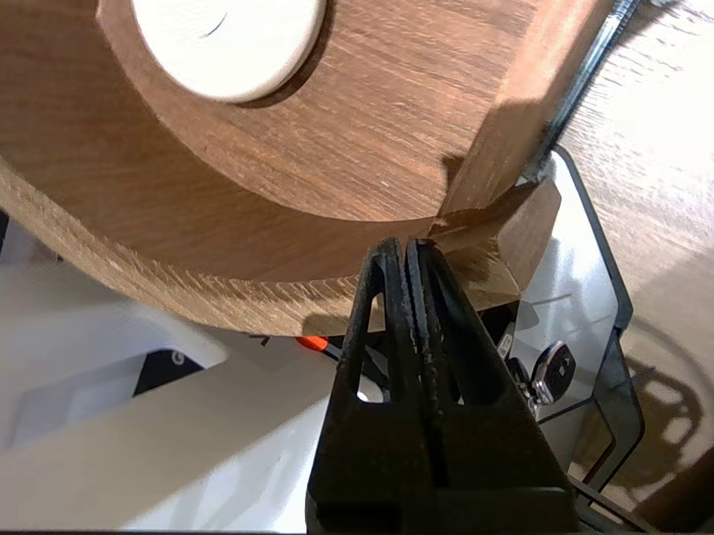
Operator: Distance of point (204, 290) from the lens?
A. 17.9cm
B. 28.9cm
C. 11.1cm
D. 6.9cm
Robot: A.
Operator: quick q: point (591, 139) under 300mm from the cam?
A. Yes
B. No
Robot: B.
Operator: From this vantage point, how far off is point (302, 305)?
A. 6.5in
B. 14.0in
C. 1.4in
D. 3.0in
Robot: A.
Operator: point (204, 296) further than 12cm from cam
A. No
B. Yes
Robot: B.
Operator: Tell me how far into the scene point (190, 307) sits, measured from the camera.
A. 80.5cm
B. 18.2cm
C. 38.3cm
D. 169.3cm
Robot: B.
